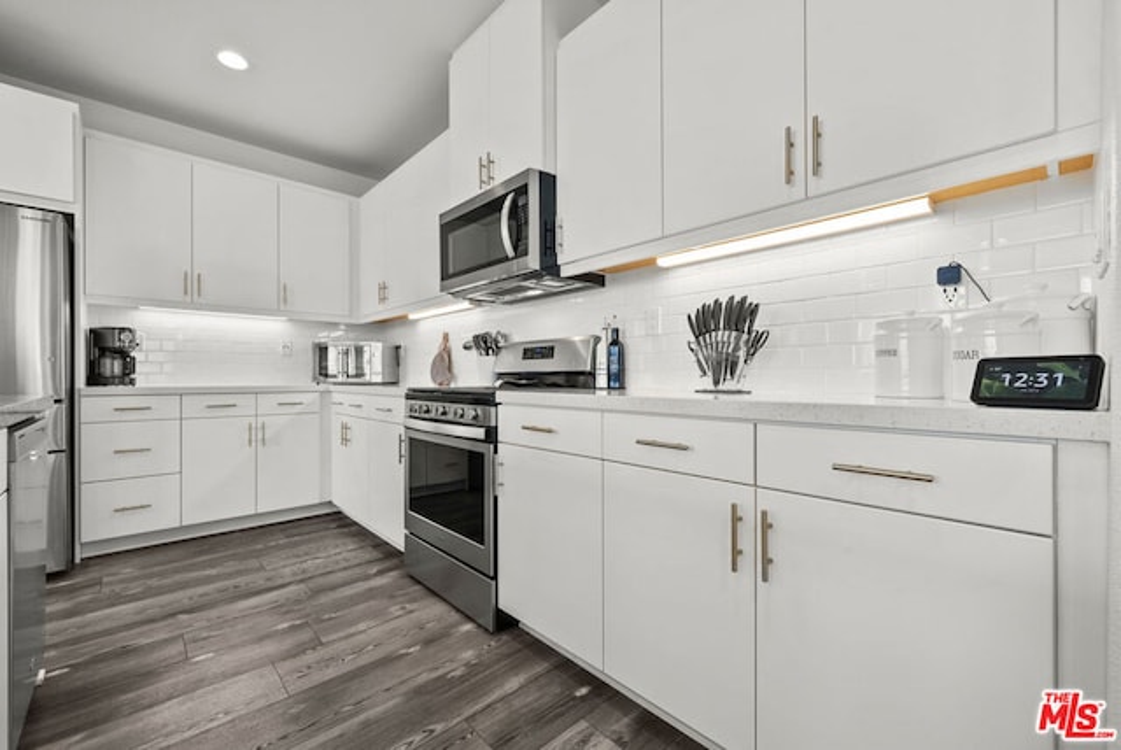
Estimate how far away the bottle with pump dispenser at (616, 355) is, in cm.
215.2
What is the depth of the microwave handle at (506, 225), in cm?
214.5
